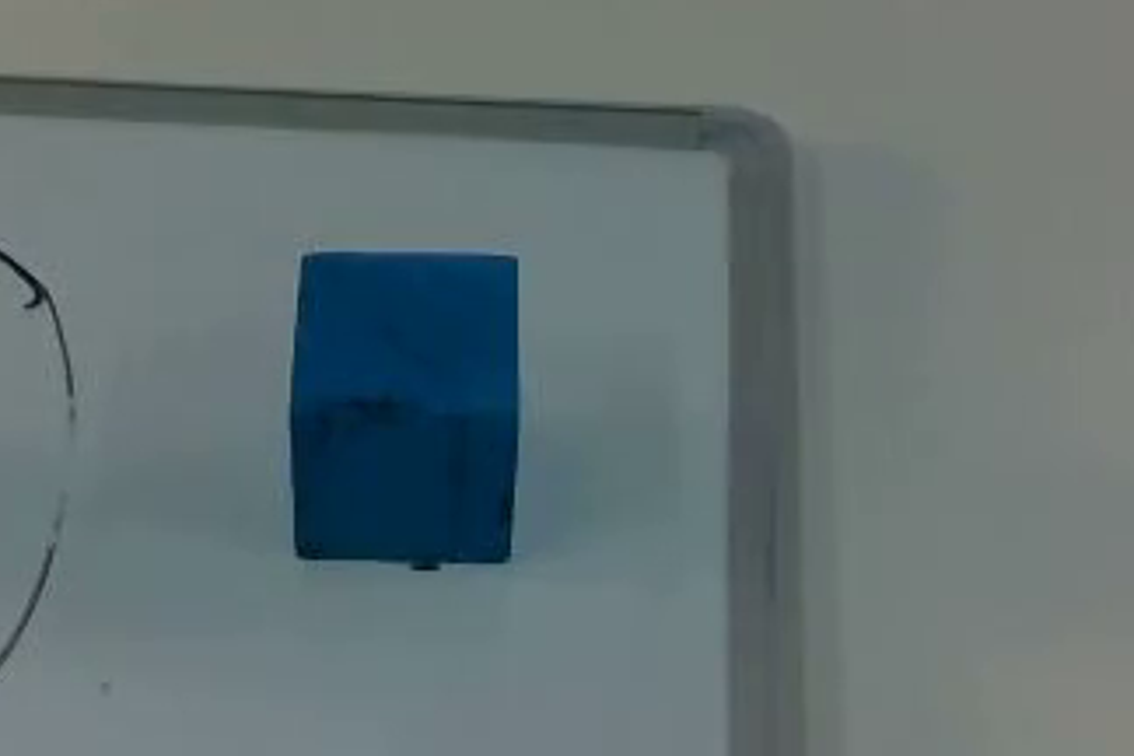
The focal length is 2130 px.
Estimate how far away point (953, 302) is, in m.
0.54
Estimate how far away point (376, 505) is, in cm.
46.9
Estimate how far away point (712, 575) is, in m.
0.48
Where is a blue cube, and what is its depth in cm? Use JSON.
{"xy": [407, 337], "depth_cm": 45.8}
